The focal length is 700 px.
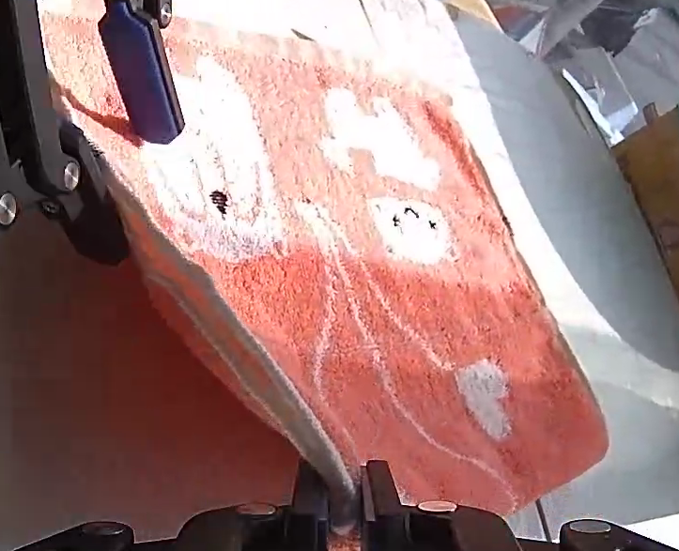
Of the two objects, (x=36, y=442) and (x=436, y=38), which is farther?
(x=436, y=38)

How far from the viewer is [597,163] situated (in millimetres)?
600

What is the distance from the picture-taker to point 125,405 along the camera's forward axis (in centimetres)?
20.3

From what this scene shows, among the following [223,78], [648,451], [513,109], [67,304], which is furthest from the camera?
[513,109]

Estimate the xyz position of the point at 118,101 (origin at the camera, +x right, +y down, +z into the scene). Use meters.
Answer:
(-0.081, -0.064, 0.243)

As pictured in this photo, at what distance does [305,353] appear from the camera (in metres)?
0.23

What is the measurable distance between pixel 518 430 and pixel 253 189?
138mm

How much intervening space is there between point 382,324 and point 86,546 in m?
0.19

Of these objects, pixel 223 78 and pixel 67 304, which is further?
pixel 223 78

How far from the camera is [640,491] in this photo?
0.38 m

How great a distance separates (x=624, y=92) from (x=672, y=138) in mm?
73

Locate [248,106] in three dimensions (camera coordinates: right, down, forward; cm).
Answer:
(-3.9, -7.2, 29.1)

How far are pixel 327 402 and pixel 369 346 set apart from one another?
3.7 centimetres

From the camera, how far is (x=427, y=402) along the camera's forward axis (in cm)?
24.6

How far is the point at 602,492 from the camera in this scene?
354 mm

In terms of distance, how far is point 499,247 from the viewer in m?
0.34

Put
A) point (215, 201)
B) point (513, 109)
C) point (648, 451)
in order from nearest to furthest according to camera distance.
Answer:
point (215, 201)
point (648, 451)
point (513, 109)

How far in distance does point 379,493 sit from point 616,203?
1.752 ft

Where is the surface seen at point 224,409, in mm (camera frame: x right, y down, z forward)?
(-38, 44, 225)

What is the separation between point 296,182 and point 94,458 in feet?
0.46

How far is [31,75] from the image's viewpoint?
0.14m

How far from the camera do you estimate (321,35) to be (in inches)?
15.04

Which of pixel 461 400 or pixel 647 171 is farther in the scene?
pixel 647 171
